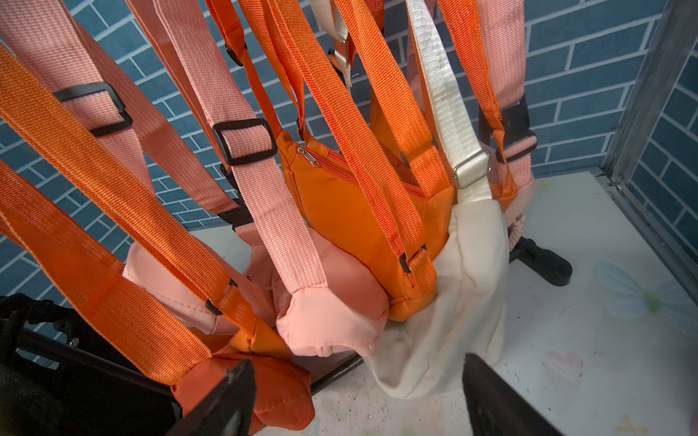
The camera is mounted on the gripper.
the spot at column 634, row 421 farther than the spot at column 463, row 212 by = 0.04 m
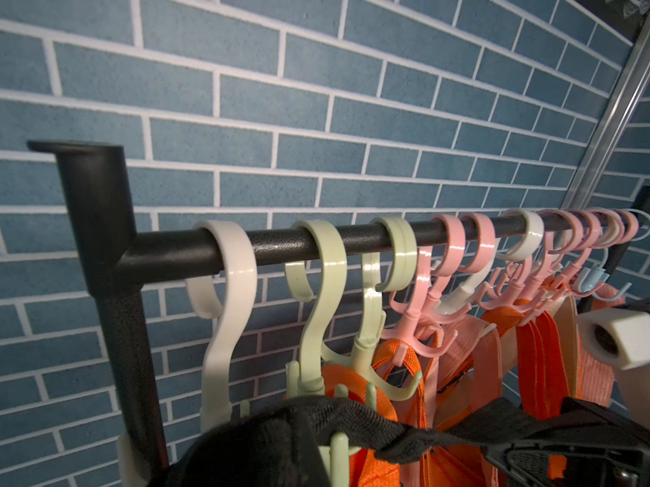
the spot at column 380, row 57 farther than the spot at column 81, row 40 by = 0.13 m
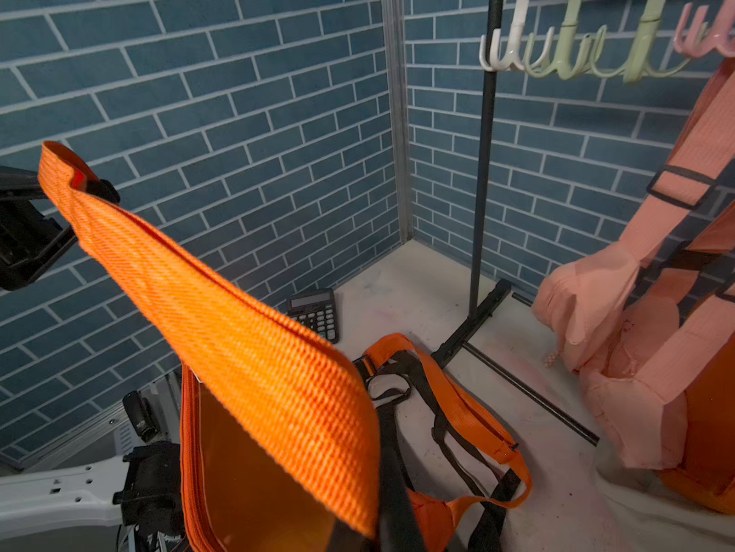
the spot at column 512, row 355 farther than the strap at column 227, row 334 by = 0.55 m
